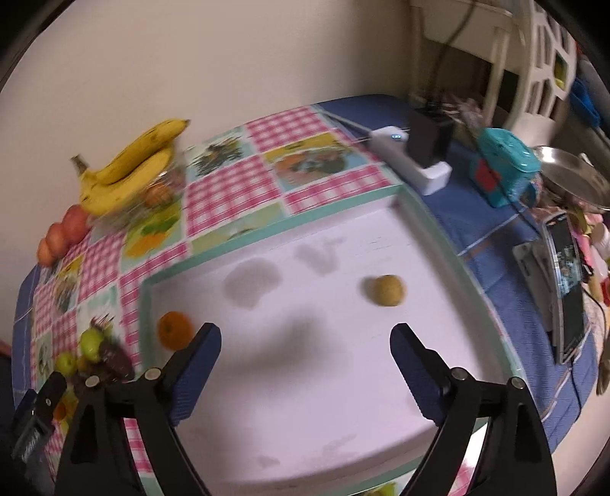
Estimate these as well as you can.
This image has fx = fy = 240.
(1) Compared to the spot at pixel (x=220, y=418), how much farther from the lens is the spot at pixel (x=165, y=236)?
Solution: 4 in
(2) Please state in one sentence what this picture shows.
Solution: The picture shows a gripper's two dark jaws above a white tray holding an orange fruit and a small brownish round item, on a table with various fruits and household items around it.
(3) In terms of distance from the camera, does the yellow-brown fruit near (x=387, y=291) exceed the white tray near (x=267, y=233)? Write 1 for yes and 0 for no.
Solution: 0
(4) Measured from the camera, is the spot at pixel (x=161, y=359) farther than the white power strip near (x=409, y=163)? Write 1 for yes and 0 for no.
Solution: 0
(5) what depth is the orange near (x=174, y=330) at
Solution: 7 in
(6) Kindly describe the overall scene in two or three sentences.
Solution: A table covered with a pink-and-white checked, fruit-patterned cloth and a blue cloth holds a white tray with a pale green rim, in which an orange fruit and a round brownish item rest. Bananas, reddish fruits and other produce are gathered on the left, while a white power strip, a turquoise container and a phone-like device are on the right. The two dark jaws of a gripper extend into the view from the bottom, and part of a white chair is visible in the background.
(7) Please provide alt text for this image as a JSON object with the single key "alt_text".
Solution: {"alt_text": "View from a gripper over a green-rimmed white tray on a table with a checked, fruit-patterned cloth, with bananas and other produce to the left and a power strip behind."}
